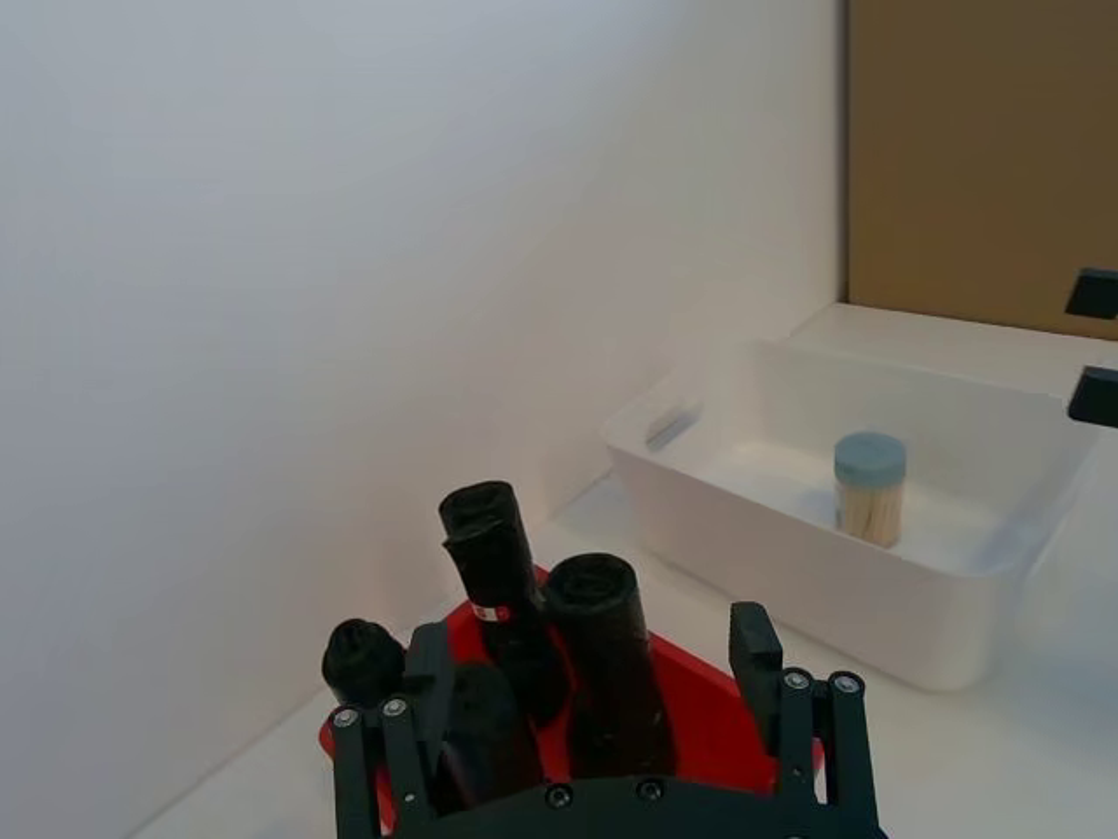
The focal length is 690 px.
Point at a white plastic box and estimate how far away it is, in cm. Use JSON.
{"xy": [724, 458], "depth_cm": 67.0}
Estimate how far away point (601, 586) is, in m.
0.342
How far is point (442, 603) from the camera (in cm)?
59.7
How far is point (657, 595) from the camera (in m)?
0.552
